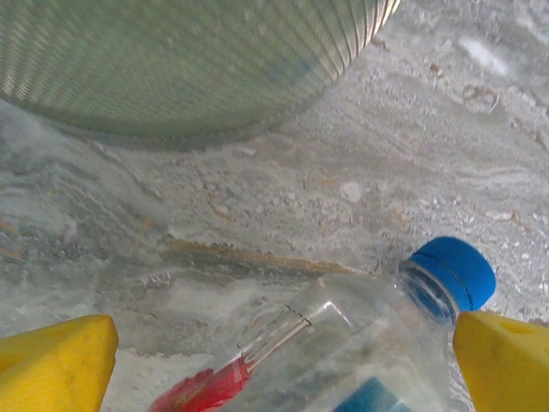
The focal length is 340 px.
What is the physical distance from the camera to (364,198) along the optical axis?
0.16m

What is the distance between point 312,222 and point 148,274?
2.96 inches

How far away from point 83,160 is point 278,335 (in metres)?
0.11

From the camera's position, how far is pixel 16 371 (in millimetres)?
63

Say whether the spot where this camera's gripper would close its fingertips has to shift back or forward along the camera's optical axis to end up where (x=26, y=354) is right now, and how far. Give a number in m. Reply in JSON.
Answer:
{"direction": "back", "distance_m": 0.024}

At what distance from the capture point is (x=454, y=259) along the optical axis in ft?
0.41

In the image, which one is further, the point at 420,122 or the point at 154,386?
the point at 420,122

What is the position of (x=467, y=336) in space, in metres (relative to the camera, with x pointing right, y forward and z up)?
(0.049, 0.087, -0.034)

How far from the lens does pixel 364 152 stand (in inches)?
6.54

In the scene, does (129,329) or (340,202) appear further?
(340,202)

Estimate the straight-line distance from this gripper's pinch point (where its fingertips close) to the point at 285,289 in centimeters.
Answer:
5.7

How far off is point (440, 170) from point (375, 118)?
0.04 m

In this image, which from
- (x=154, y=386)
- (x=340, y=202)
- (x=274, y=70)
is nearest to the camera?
(x=274, y=70)

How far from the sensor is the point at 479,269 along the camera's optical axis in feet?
0.40

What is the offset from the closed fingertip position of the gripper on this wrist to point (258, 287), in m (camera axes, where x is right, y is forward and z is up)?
(-0.010, 0.055, -0.001)

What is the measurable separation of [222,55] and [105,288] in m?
0.10

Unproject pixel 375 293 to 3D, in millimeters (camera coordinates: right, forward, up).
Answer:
(45, 155, -40)

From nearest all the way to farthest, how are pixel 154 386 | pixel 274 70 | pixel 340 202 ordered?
pixel 274 70
pixel 154 386
pixel 340 202

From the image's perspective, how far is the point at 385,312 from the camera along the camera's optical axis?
0.503 ft

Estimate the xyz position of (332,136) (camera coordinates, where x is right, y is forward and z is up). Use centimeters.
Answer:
(2.6, 16.4, 3.4)

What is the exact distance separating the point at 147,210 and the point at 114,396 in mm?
75

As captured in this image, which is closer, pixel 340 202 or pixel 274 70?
pixel 274 70

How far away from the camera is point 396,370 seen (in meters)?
0.15

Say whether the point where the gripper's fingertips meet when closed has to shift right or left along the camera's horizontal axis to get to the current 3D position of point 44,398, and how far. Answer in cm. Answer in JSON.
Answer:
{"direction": "left", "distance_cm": 4.9}

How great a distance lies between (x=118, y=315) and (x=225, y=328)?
1.72 inches

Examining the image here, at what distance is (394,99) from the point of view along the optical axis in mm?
173

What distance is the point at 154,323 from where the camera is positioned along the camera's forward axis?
13.9 centimetres
